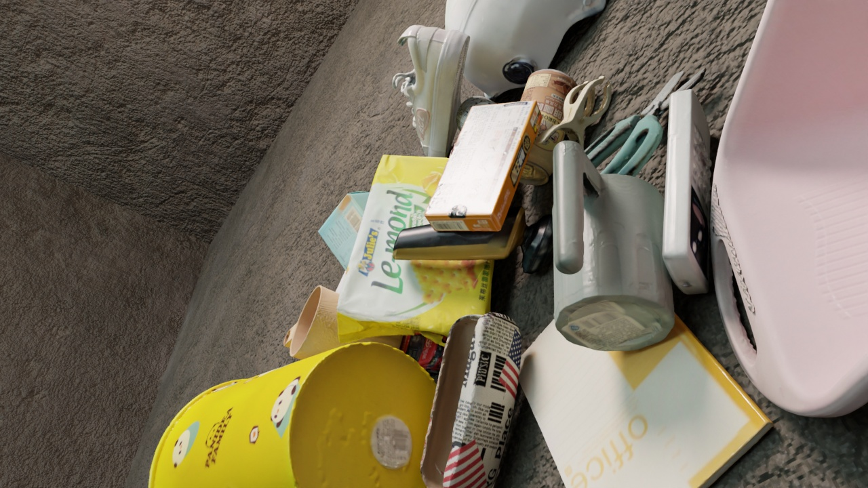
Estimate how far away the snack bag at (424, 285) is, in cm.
68.9
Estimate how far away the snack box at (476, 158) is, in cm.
61.4
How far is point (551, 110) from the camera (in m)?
0.647
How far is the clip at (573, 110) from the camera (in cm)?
63.5
